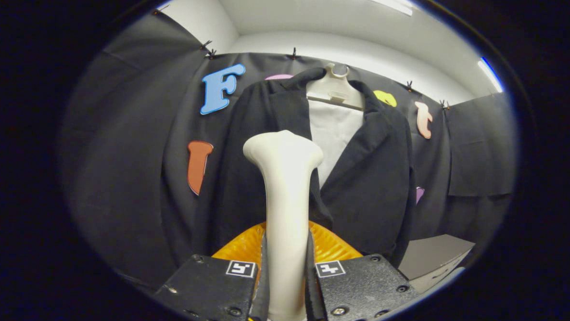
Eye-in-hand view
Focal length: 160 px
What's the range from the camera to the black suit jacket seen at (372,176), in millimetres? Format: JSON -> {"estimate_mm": 236}
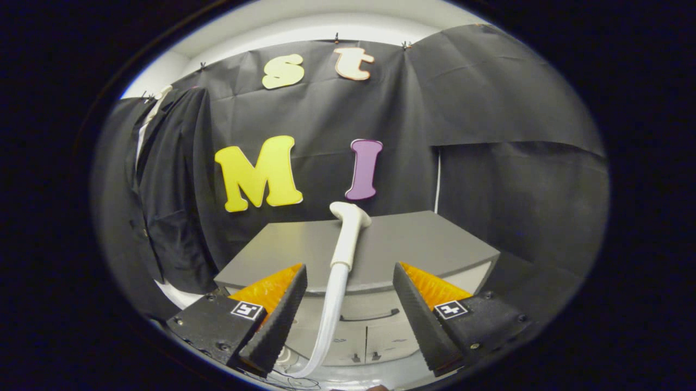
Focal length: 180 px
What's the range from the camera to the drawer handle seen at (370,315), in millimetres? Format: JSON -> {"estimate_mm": 238}
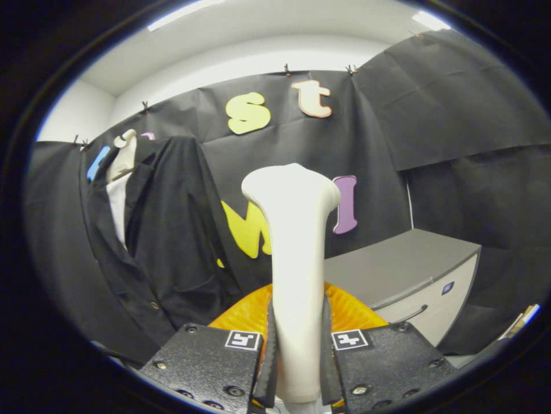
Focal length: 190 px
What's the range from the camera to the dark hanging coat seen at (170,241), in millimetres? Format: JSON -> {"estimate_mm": 326}
